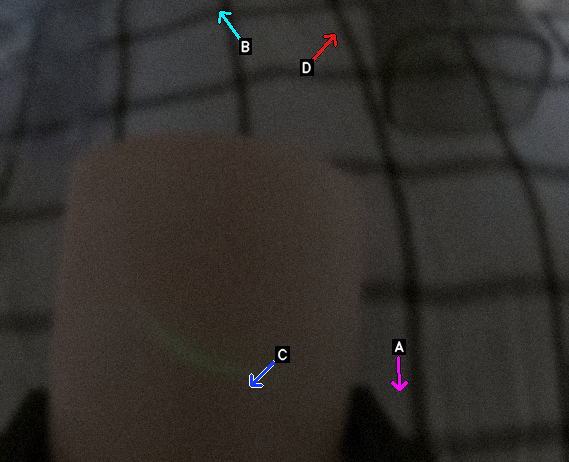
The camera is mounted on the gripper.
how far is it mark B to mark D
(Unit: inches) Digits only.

2.6

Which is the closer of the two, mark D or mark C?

mark C

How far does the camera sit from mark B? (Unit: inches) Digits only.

9.9

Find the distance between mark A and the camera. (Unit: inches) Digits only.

6.2

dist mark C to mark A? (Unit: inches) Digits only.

3.7

